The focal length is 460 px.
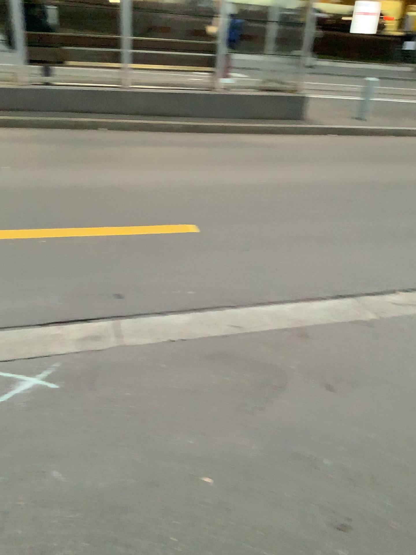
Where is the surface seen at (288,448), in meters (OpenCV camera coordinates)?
(0.30, 0.67, 1.73)

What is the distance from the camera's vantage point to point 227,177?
493 centimetres

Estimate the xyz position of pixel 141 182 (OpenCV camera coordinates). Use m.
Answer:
(-0.67, -0.90, 4.61)

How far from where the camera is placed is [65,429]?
1.72 meters

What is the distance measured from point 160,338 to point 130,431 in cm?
64

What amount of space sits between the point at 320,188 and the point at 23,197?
2.98 metres

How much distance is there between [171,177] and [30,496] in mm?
3745

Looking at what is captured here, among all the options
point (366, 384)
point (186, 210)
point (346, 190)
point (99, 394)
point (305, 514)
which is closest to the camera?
point (305, 514)

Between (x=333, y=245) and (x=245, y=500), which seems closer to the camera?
(x=245, y=500)

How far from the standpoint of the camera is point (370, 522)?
148 cm

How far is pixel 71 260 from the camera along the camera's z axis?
3.16m

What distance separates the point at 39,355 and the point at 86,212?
2.00 meters

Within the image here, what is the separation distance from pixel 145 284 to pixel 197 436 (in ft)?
4.49

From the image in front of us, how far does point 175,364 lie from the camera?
2.13m

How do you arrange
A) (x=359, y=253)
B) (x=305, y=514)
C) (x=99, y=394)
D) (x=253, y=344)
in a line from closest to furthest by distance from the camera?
(x=305, y=514) < (x=99, y=394) < (x=253, y=344) < (x=359, y=253)

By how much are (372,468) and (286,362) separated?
65cm

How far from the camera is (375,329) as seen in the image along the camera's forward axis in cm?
251

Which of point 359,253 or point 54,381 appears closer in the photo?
point 54,381

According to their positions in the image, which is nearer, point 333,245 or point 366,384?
point 366,384

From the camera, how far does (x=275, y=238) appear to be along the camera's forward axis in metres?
3.74

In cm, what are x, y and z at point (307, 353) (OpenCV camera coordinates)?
(50, 41, 229)

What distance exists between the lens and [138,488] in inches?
60.0

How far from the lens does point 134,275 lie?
3.04 meters
